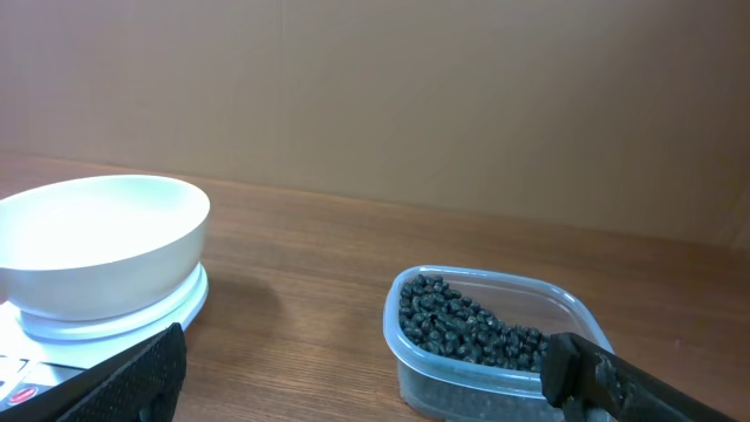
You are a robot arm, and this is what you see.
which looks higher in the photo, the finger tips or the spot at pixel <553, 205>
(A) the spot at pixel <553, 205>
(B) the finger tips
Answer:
(A) the spot at pixel <553, 205>
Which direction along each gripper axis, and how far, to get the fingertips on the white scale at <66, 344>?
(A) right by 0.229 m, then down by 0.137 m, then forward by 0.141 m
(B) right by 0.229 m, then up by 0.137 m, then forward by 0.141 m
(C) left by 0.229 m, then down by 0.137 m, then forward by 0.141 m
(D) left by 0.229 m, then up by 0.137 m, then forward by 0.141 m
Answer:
(C) left by 0.229 m, then down by 0.137 m, then forward by 0.141 m
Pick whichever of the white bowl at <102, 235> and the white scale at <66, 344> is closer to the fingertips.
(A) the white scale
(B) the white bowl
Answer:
(A) the white scale
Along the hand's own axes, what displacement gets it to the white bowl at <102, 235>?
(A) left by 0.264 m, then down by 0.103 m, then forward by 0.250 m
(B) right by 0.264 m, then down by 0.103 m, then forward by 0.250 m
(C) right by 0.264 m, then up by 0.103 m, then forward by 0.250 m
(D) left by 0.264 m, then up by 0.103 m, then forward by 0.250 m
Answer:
(A) left by 0.264 m, then down by 0.103 m, then forward by 0.250 m
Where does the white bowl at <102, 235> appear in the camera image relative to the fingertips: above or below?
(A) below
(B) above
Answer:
(B) above
